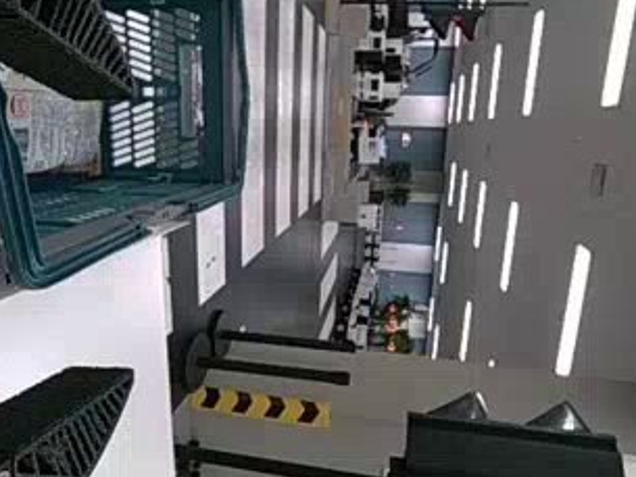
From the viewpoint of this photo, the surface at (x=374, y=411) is 247.5 centimeters away.
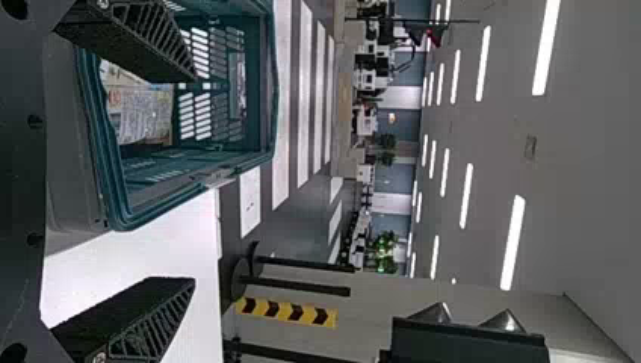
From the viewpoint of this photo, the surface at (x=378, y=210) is 1189.3 centimeters away.
